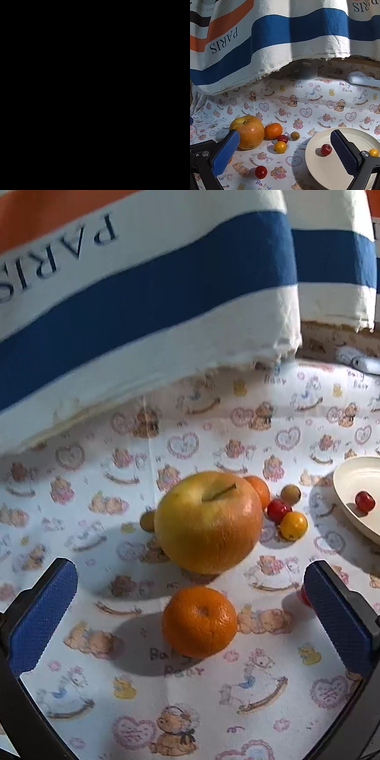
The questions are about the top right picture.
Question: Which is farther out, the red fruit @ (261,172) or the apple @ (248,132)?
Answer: It would be the apple.

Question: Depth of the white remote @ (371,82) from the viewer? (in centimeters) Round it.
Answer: Estimated at 21 centimeters.

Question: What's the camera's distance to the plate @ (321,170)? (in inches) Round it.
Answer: Estimated at 6 inches.

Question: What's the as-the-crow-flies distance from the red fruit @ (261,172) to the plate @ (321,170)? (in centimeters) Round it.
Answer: 11 centimeters

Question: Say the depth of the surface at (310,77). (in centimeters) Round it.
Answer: 29 centimeters or so.

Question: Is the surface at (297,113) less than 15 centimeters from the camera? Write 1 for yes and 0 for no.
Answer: 0

